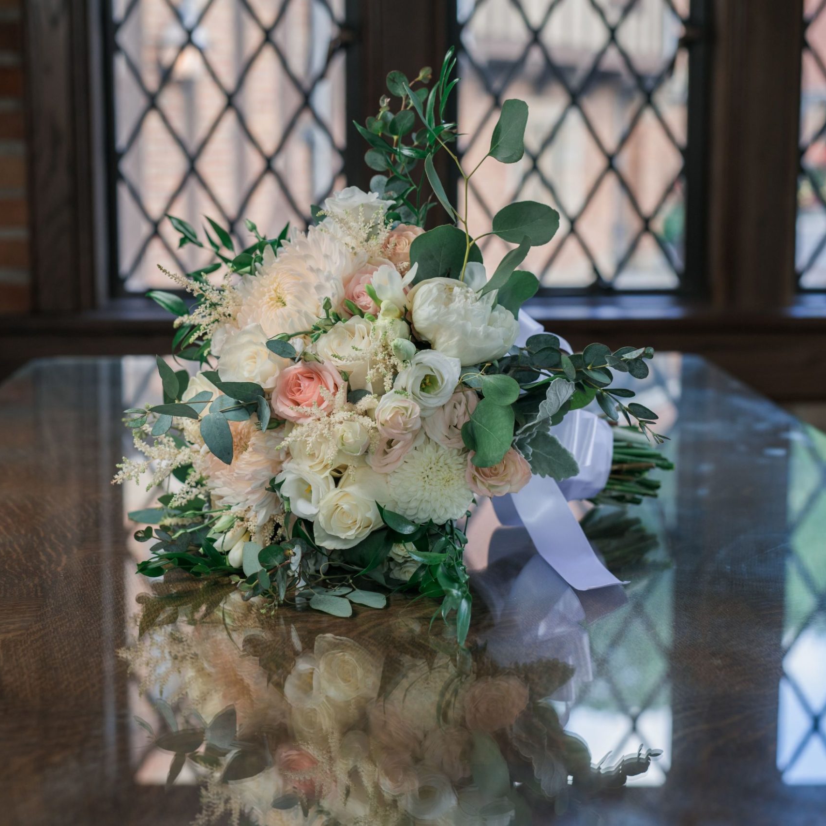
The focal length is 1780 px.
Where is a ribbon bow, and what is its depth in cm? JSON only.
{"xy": [558, 493], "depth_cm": 144.8}
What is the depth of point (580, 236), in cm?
332.9
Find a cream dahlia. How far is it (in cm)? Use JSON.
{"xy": [430, 483], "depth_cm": 128.8}
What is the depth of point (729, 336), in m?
3.202
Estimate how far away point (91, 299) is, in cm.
318.3
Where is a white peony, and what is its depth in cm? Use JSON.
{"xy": [295, 284], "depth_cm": 130.7}
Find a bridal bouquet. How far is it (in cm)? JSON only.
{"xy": [368, 385], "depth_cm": 128.5}
